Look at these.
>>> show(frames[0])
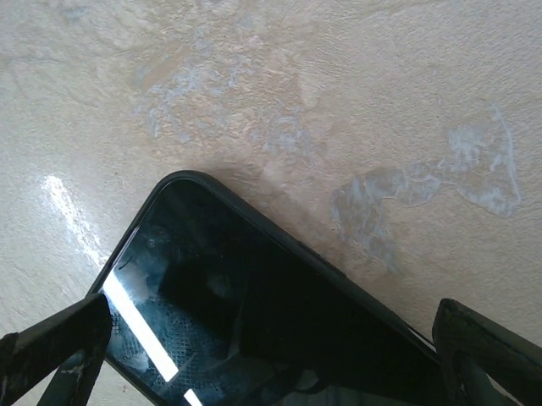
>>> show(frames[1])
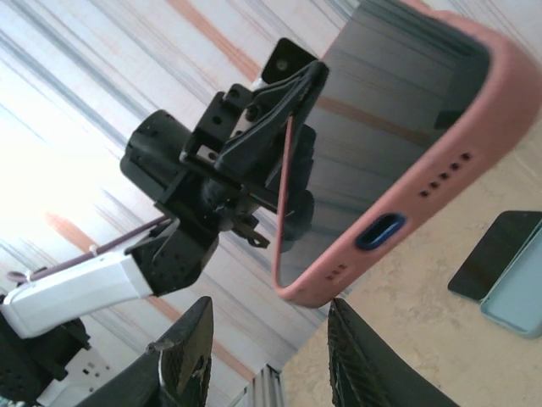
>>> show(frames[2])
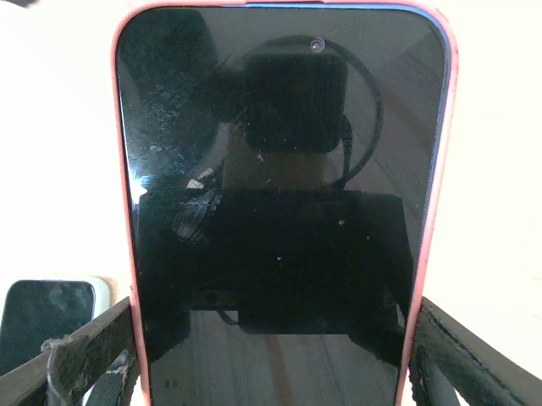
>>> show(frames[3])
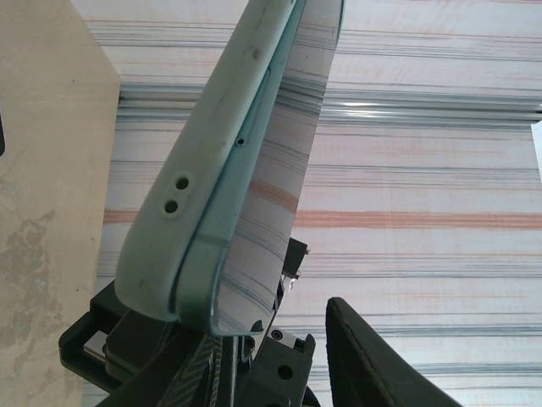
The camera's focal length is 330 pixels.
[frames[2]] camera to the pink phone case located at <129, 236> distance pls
~7.8 cm.
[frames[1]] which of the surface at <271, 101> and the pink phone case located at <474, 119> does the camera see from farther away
The surface at <271, 101>.
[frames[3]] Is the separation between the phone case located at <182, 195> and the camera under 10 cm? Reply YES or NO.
YES.
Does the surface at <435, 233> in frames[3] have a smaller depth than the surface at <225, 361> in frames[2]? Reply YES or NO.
NO.
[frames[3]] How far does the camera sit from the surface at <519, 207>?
~73.1 cm.
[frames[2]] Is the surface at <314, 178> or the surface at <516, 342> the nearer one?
The surface at <314, 178>.
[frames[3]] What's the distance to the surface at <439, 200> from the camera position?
~72.4 cm.
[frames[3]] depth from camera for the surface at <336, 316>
~9.2 cm.
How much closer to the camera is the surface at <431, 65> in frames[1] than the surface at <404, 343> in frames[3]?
58.3 cm.
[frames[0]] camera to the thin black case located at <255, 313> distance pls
~10.4 cm.
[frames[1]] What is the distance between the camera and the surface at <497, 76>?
~5.0 cm.
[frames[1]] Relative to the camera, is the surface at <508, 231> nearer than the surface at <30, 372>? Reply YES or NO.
NO.
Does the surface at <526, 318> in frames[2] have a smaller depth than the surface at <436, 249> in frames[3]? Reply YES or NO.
YES.
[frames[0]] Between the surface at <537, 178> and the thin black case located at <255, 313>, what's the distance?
~9.3 cm.
